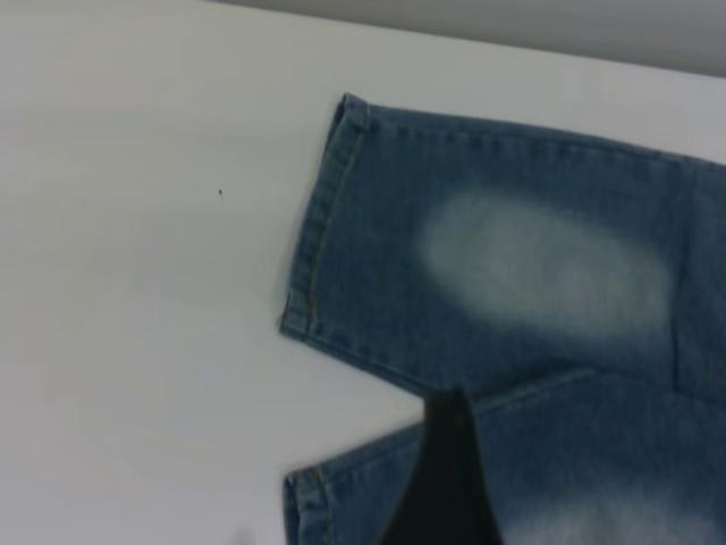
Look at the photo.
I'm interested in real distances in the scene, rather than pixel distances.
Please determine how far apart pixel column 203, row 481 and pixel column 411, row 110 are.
About 279 millimeters

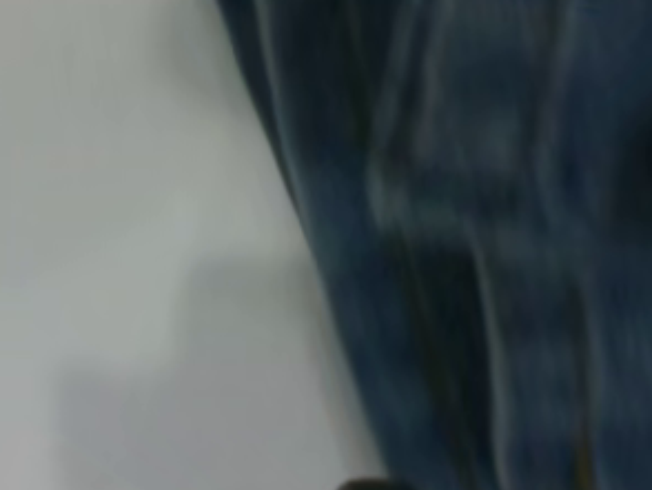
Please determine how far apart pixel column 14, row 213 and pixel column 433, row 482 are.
About 81 millimeters

